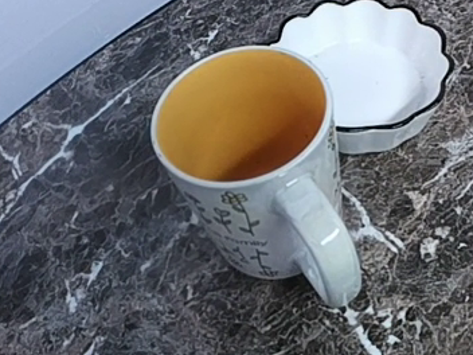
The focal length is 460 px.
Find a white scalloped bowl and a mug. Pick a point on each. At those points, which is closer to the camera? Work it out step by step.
White scalloped bowl: pixel (386, 65), depth ≈ 33.8 cm
Mug: pixel (242, 123), depth ≈ 26.3 cm
Depths: 26.3 < 33.8
Closer to the camera: mug
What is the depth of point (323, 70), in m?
0.354
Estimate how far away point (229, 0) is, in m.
0.458
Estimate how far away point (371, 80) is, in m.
0.335
